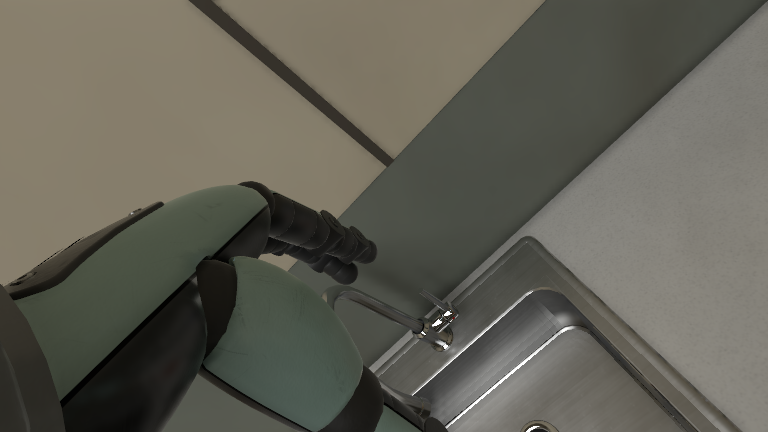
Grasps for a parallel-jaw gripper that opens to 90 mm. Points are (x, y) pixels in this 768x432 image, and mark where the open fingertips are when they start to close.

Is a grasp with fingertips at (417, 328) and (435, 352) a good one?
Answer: Yes

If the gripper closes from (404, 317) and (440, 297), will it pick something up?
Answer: Yes

